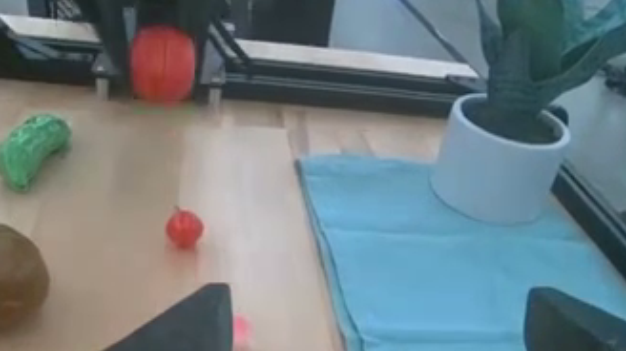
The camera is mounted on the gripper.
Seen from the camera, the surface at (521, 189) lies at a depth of 49 cm.
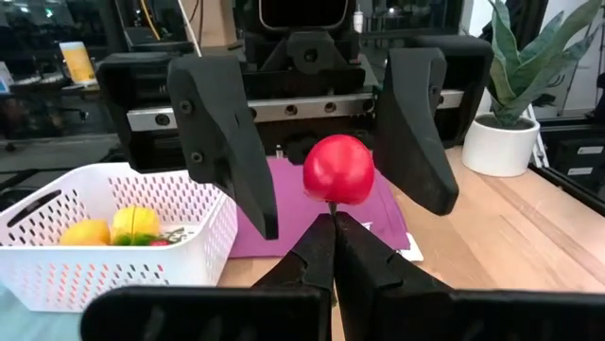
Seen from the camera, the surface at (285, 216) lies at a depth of 38 cm.
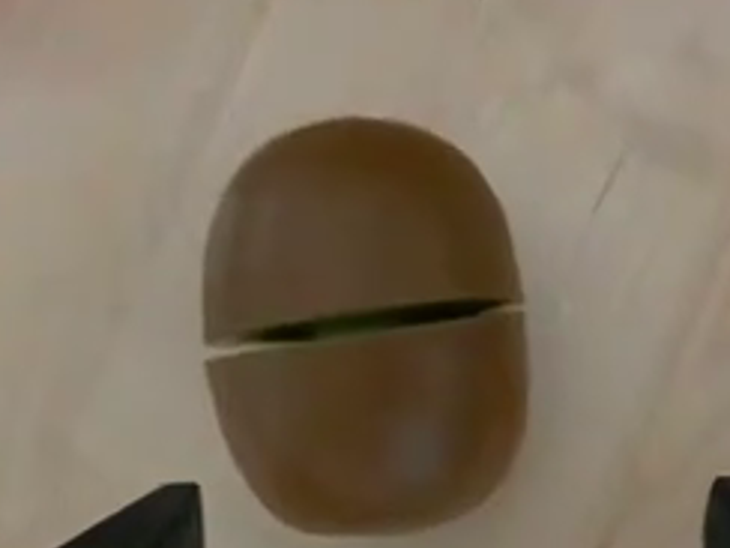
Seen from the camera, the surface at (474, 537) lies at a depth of 17 cm.
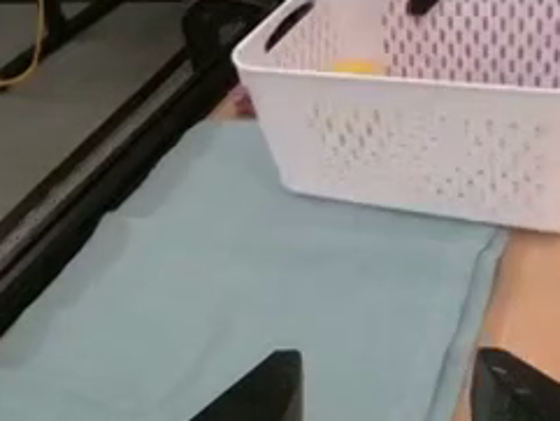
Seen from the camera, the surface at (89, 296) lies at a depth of 39 cm.
